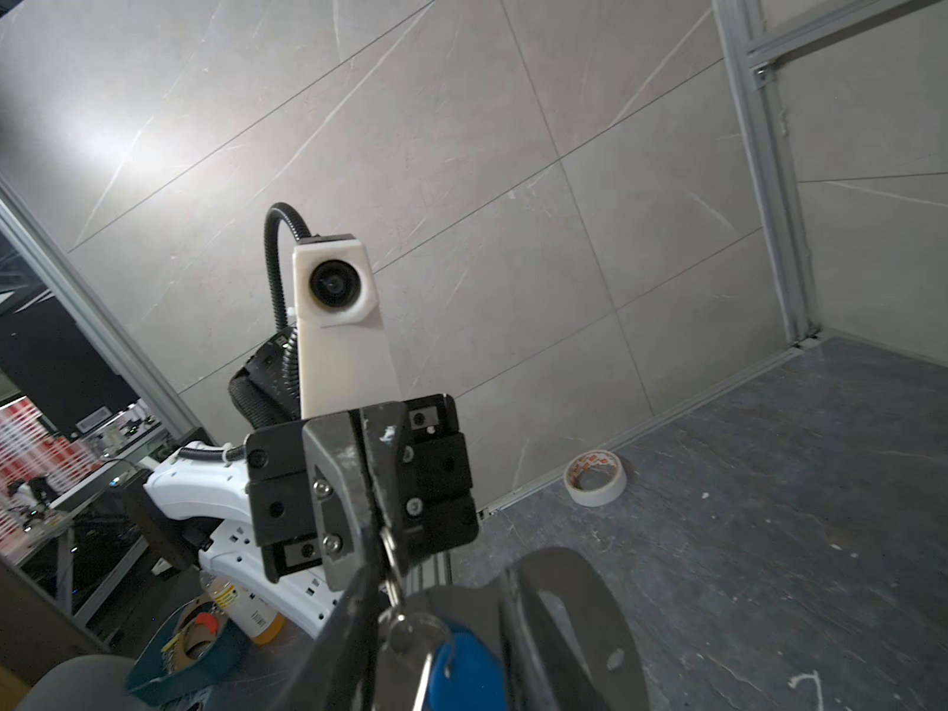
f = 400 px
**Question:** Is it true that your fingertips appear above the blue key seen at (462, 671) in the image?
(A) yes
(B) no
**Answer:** A

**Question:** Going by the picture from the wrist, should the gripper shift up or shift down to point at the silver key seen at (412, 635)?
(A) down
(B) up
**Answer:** A

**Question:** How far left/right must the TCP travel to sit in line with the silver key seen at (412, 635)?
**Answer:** Left by 6 millimetres

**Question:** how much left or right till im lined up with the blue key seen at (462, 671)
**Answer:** Right by 7 millimetres

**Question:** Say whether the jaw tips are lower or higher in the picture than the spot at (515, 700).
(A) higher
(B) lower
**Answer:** A

